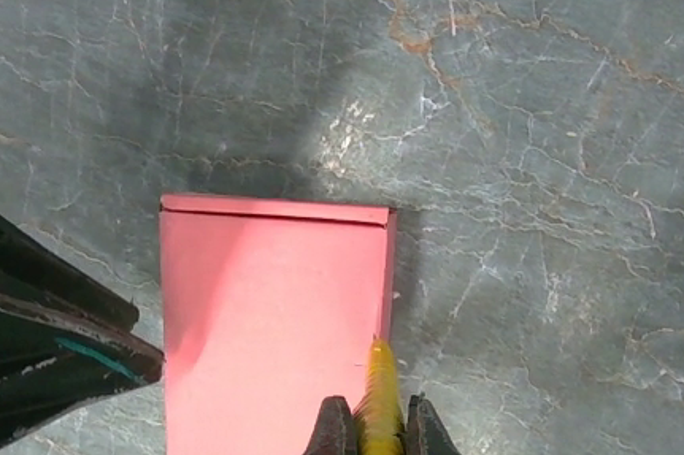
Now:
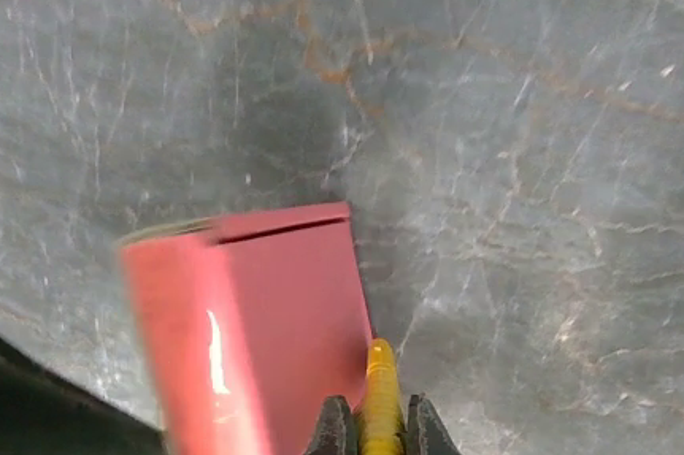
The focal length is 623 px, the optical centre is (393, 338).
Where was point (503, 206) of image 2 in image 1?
[567, 183]
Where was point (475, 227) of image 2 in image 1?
[538, 201]
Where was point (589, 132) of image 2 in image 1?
[656, 118]
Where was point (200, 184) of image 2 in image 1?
[277, 140]
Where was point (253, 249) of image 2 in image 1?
moved
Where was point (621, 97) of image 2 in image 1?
out of view
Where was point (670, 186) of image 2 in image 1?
out of view
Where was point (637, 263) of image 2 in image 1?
out of view
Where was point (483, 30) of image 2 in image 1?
[564, 13]
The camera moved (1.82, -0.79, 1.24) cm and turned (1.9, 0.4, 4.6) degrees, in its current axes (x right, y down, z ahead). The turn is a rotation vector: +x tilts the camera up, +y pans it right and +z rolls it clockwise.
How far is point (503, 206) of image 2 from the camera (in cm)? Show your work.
In image 1: (567, 183)
Lens distortion: small
Corrected for the turn = (567, 183) rotated by (-1.9, -0.4, -4.6) degrees = (549, 192)
Parallax in x = 549 - 503 = 46 px
Pixels from centre = 549 - 393 = 156 px
Depth = (focal length * move right - pixels from centre * move ahead) / parallax = (623 * 1.82 - 156 * 1.24) / 46 = (1133.86 - 193.44) / 46 = 940.42 / 46 = 20.4 cm
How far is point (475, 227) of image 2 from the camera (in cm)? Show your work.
In image 1: (538, 201)
Lens distortion: small
Corrected for the turn = (538, 201) rotated by (-1.9, -0.4, -4.6) degrees = (522, 212)
Parallax in x = 522 - 475 = 47 px
Pixels from centre = 522 - 393 = 129 px
Depth = (focal length * move right - pixels from centre * move ahead) / parallax = (623 * 1.82 - 129 * 1.24) / 47 = (1133.86 - 159.96) / 47 = 973.9 / 47 = 20.7 cm
